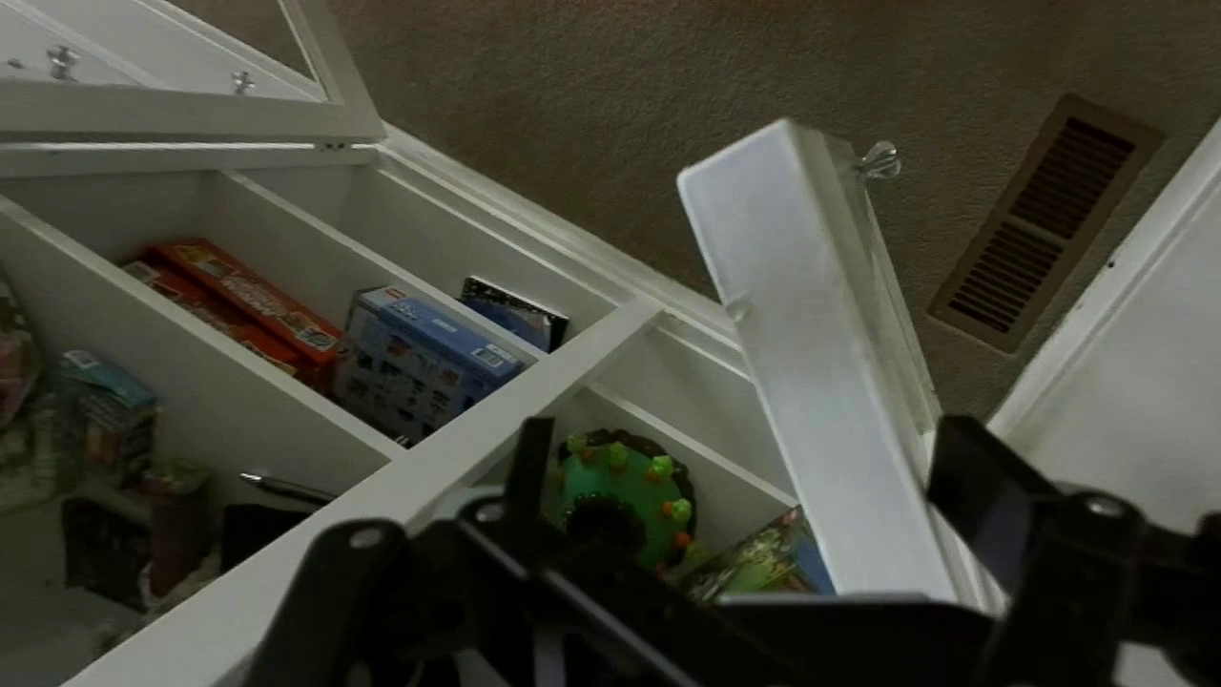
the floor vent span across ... 138 millimeters.
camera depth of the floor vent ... 962 millimeters.
